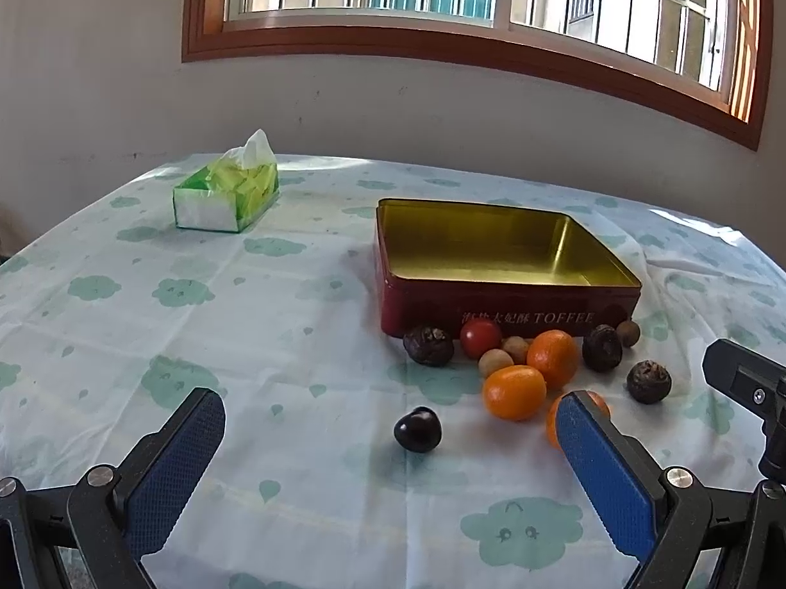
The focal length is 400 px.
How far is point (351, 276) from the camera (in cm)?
37.3
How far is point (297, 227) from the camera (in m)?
0.458
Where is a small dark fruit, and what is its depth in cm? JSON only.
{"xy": [649, 381], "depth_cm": 23.9}
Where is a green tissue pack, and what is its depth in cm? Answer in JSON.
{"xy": [232, 190], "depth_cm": 42.1}
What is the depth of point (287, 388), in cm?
24.3
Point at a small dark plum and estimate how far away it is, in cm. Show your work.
Location: (431, 347)
Opposite edges: (404, 346), (453, 346)
Size in pixels = 453 - 404 = 49 px
True size ≈ 3.5 cm
Distance from the camera = focal length * true size / size in pixels = 400 * 3.5 / 49 = 28.6 cm
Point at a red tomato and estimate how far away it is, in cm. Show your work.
Location: (481, 335)
Opposite edges: (461, 347), (497, 325)
Size in pixels = sqrt((497 - 461)^2 + (347 - 325)^2) = 42 px
True size ≈ 3.0 cm
Distance from the camera = focal length * true size / size in pixels = 400 * 3.0 / 42 = 28.6 cm
